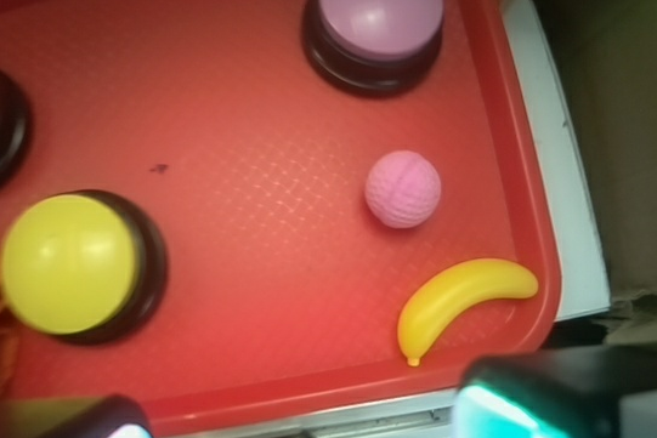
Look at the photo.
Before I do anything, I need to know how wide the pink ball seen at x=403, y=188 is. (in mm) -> 39 mm, roughly.
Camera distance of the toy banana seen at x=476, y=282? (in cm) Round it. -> It's roughly 23 cm from the lens.
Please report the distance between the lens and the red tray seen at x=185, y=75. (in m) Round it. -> 0.25 m.
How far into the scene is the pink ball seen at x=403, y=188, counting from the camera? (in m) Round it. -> About 0.21 m.
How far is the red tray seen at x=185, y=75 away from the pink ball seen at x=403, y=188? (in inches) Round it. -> Best guess: 6 in.
